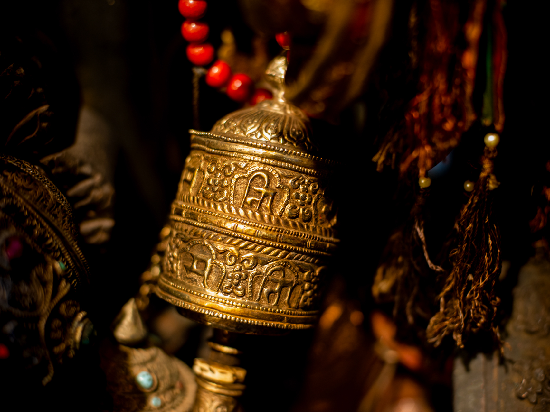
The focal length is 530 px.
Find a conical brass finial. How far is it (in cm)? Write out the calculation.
Pixel: (129, 325)
Opposite edges: (129, 299), (129, 345)
Size in pixels = 345 - 299 = 46 px
Real size ≈ 2.0 cm
Distance from the camera = focal length * real size / size in pixels = 530 * 2.0 / 46 = 23.0 cm
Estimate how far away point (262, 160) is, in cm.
19.3
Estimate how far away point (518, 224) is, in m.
0.219
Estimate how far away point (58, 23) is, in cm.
26.3
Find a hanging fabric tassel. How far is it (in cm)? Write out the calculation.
Pixel: (471, 265)
Opposite edges: (458, 344), (495, 133)
Size in pixels = sqrt((495 - 458)^2 + (344 - 133)^2) = 214 px
Real size ≈ 8.2 cm
Distance from the camera = focal length * real size / size in pixels = 530 * 8.2 / 214 = 20.3 cm
